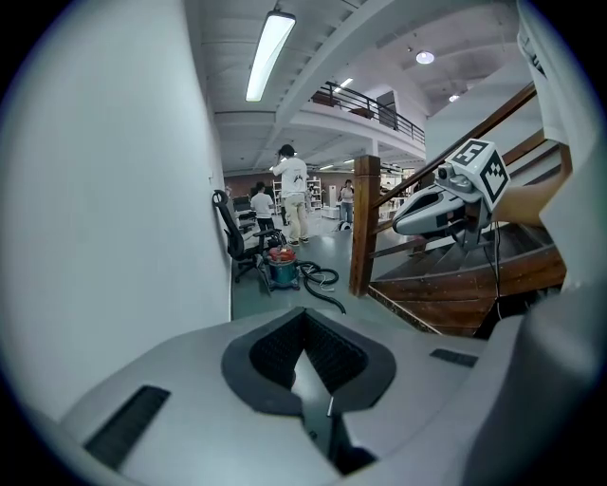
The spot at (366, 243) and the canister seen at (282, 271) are 0.93m apart.
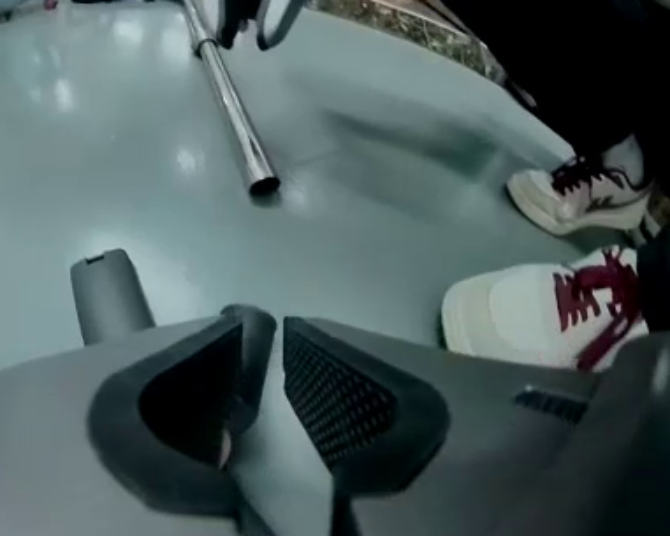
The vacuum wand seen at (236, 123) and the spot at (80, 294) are 0.24m apart.
